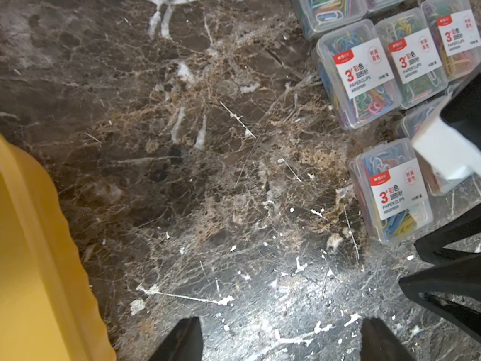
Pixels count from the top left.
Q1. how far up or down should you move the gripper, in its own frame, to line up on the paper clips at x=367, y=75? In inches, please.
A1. Up by 2.1 in

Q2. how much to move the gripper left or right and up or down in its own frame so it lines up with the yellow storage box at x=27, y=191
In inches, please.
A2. Left by 3.9 in; up by 1.3 in

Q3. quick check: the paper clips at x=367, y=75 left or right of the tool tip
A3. Right

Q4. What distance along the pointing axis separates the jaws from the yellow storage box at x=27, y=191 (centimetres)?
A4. Approximately 3.3 cm

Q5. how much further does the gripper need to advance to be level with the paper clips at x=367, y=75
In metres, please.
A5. Approximately 0.161 m

